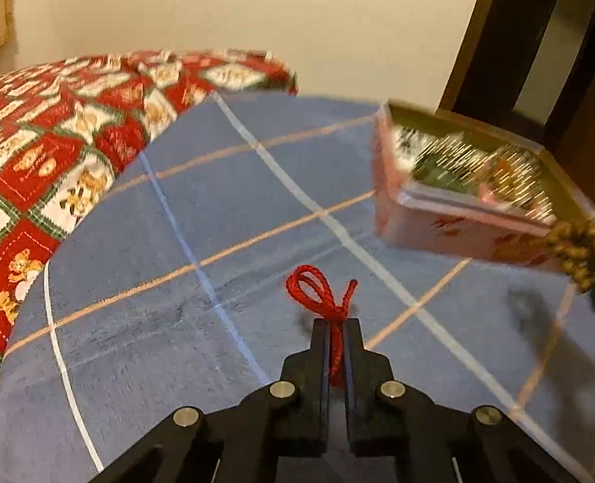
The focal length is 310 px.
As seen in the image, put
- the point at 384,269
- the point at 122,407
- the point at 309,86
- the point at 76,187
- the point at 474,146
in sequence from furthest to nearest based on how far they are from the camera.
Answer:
the point at 309,86, the point at 474,146, the point at 76,187, the point at 384,269, the point at 122,407

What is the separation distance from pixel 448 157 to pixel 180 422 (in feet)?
0.788

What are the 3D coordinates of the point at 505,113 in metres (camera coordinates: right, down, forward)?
(2.001, -1.297, 2.377)

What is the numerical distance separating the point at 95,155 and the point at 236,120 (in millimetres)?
137

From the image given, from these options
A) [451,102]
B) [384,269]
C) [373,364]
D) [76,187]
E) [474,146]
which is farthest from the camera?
[451,102]

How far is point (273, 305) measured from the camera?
6.26 inches

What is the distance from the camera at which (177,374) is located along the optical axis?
12.6 cm

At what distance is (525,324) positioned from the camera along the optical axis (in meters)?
0.160

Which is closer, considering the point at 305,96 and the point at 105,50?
the point at 305,96

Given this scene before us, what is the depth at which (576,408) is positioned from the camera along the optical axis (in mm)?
114

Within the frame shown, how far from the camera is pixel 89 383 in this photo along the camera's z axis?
4.33 inches

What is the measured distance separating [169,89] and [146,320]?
0.992ft

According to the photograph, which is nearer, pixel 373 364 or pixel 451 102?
pixel 373 364

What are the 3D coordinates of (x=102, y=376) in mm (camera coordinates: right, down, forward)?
(-93, 61, 114)

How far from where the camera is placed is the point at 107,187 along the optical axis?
0.724ft

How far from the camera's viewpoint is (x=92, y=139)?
0.244 m

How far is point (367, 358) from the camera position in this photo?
3.54 inches

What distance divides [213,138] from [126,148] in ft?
0.285

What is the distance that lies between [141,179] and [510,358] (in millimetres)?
273

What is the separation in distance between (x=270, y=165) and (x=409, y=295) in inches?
5.59

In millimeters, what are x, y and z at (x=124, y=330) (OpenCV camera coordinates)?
(-86, 43, 133)

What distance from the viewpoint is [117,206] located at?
186 millimetres

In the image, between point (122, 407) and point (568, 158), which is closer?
point (122, 407)
